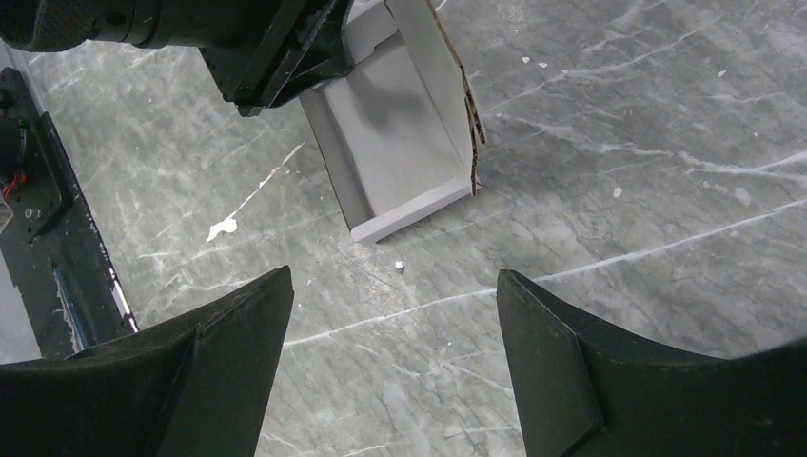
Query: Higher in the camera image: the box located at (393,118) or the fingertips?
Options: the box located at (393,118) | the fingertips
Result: the box located at (393,118)
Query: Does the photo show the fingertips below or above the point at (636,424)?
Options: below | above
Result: above
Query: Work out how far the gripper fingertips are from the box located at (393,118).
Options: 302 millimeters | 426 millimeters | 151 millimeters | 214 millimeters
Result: 151 millimeters
